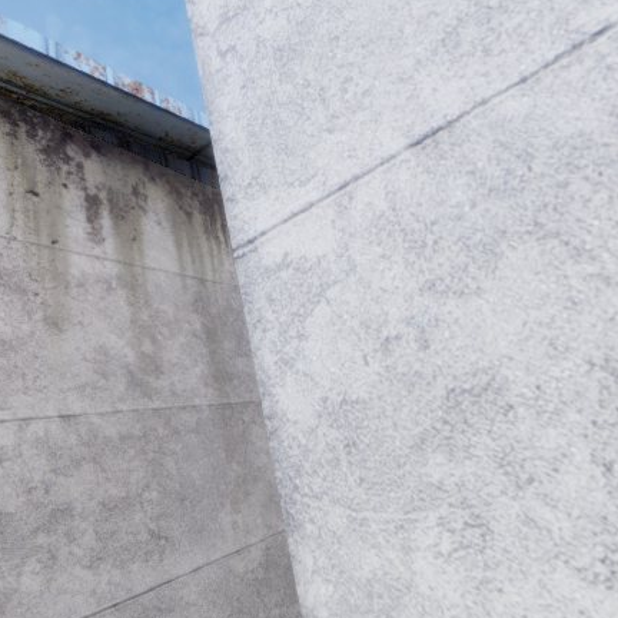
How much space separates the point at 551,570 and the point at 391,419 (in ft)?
1.53

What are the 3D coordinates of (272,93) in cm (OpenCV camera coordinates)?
(-11, -69, 154)

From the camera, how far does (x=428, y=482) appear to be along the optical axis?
1055 millimetres

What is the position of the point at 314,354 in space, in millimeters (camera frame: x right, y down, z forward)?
(20, 132, 1312)

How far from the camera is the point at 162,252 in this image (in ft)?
15.9

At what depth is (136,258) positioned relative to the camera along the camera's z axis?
4.59 m

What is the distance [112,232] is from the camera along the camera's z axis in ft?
14.7

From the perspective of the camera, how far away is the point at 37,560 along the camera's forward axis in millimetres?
3099

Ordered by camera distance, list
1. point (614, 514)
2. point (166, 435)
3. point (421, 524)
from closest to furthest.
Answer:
point (614, 514) → point (421, 524) → point (166, 435)

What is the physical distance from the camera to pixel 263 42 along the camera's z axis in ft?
5.22

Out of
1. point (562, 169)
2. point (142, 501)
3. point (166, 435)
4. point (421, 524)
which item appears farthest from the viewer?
point (166, 435)

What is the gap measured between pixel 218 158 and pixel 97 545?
305cm

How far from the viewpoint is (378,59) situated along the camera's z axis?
129 centimetres

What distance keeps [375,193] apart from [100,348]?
133 inches

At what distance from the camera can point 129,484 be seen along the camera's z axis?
3.72 m

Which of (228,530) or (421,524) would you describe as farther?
(228,530)

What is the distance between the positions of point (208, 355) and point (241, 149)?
3463mm

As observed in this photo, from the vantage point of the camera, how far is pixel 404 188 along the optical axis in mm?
1192

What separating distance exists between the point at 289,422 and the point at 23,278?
3210mm

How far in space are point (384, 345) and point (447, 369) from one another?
0.60ft

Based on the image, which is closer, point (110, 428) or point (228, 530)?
point (110, 428)

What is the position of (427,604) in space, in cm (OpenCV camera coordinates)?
(28, 70, 102)

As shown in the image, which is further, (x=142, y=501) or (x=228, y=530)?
(x=228, y=530)
